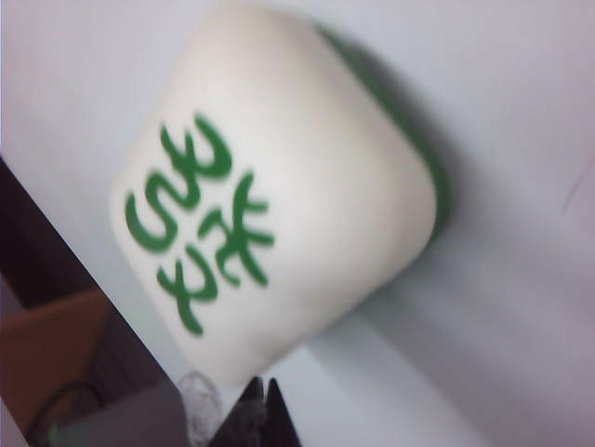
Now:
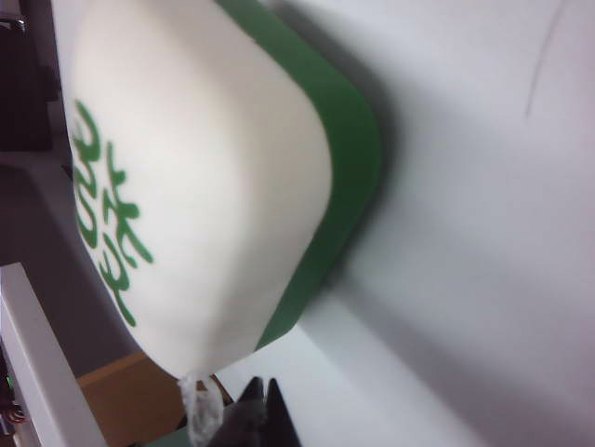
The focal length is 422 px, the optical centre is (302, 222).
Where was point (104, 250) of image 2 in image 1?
[180, 261]
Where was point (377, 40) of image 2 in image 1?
[435, 116]
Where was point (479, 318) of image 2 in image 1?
[475, 338]
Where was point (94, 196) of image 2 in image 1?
[187, 209]
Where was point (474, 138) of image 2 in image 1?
[502, 209]
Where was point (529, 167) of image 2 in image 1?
[539, 238]
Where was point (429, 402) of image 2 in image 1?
[415, 399]
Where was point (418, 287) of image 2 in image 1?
[427, 310]
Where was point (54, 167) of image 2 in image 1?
out of view
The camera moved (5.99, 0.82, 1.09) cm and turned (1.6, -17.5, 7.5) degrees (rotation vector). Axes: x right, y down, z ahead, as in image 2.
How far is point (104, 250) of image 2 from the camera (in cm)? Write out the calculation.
Same point in image 1: (180, 261)
Lens distortion: small
Corrected for the turn = (180, 261) rotated by (-1.6, 17.5, -7.5) degrees = (318, 278)
Shift in x = 318 - 104 = 214 px
Pixels from centre = 318 - 302 = 16 px
Depth = (focal length · move right - pixels from centre · move ahead) / shift = (422 · 5.99 - 16 · 1.09) / 214 = (2527.78 - 17.44) / 214 = 2510.34 / 214 = 11.7 cm
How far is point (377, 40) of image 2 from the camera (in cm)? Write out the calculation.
Same point in image 1: (435, 116)
Lens distortion: small
Corrected for the turn = (435, 116) rotated by (-1.6, 17.5, -7.5) degrees = (577, 85)
Shift in x = 577 - 377 = 200 px
Pixels from centre = 577 - 302 = 275 px
Depth = (focal length · move right - pixels from centre · move ahead) / shift = (422 · 5.99 - 275 · 1.09) / 200 = (2527.78 - 299.75) / 200 = 2228.03 / 200 = 11.1 cm
